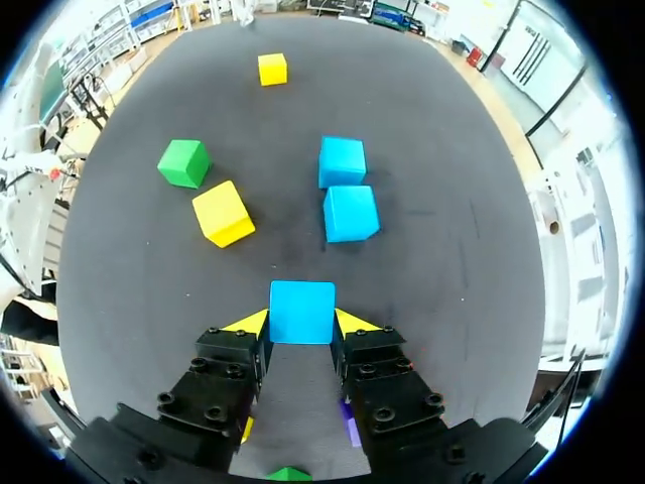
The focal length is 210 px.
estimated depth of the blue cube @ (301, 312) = 0.099 metres
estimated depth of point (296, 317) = 0.098 metres
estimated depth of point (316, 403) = 0.120 metres
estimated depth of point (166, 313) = 0.131 metres
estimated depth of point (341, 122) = 0.191 metres
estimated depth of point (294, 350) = 0.132 metres
